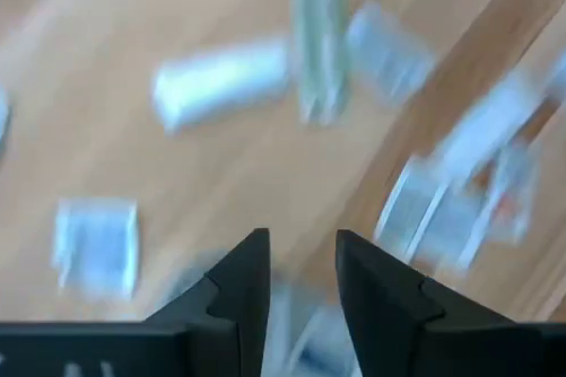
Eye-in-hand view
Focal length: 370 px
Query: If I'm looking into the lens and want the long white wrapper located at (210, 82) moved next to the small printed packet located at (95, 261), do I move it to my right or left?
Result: right
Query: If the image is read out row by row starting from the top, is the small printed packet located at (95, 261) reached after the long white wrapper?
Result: yes
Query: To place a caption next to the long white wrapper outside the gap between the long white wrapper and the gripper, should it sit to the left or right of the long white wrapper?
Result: left
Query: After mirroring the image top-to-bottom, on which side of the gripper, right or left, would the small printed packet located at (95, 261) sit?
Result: left
